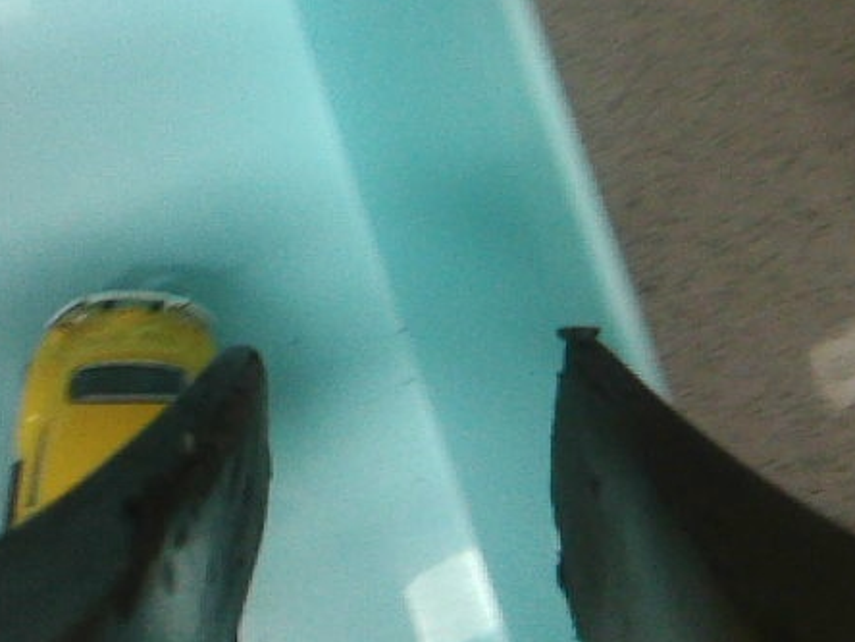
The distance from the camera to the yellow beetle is 212 mm.
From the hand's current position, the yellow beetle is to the left.
